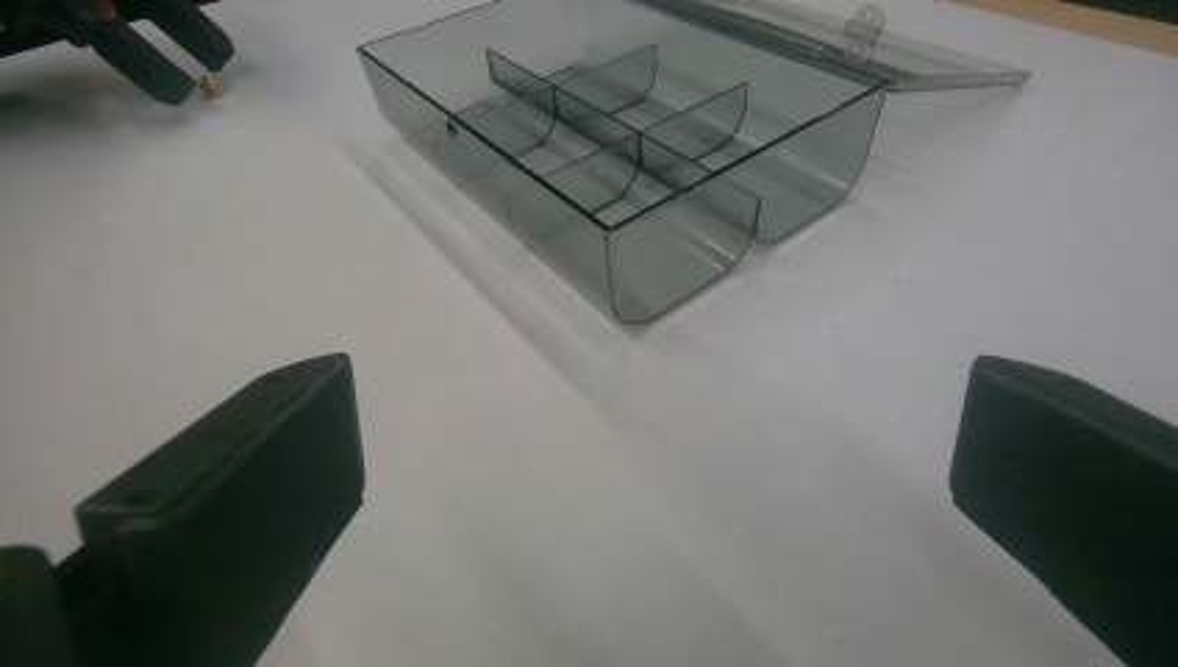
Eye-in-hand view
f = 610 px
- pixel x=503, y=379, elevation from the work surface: 0.0 cm
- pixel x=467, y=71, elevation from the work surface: 1.9 cm
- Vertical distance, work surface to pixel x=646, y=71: 1.6 cm
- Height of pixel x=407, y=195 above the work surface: 0.0 cm
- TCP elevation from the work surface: 5.6 cm
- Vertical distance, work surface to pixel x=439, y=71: 2.4 cm
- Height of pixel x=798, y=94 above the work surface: 3.0 cm
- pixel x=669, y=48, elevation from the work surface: 2.7 cm
